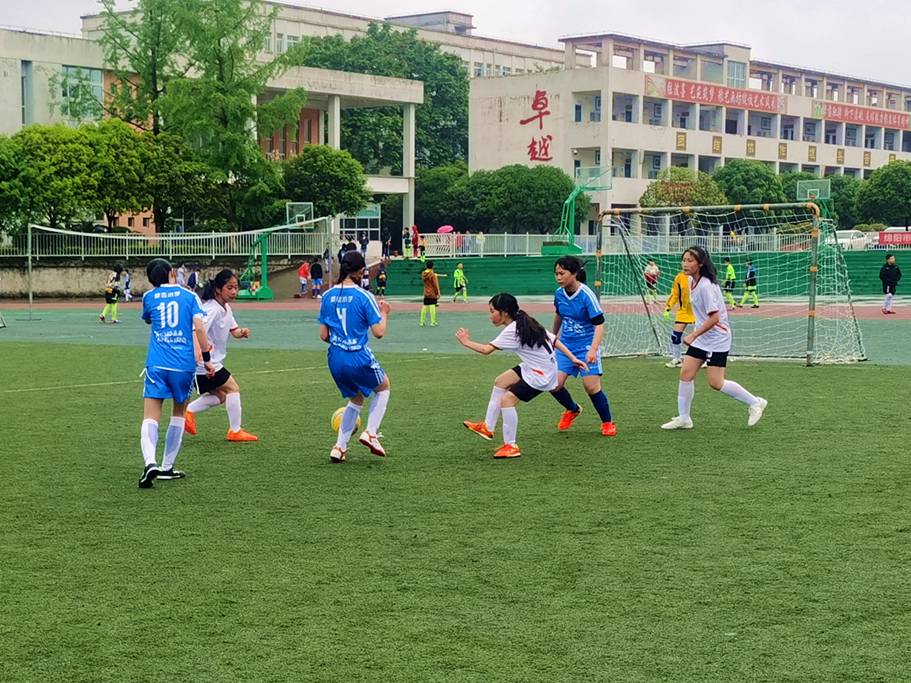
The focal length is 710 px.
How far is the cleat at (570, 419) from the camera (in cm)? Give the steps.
Edges: (578, 405), (559, 430)
True span ≈ 24.5 cm
Apparent span = √((578 - 559)² + (430 - 405)²) = 31 px
Distance = focal length × true span / apparent span = 710 × 24.5 / 31 = 561.1 cm
